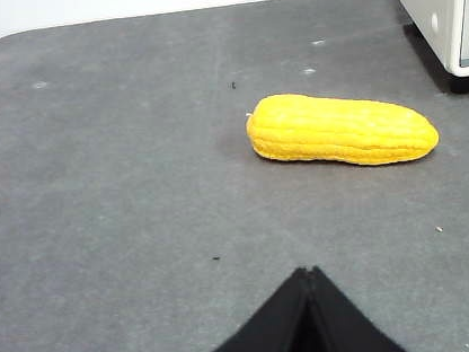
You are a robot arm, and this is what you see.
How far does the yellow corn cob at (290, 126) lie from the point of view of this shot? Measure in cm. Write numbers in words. Thirty-six centimetres
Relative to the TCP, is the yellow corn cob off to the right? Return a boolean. False
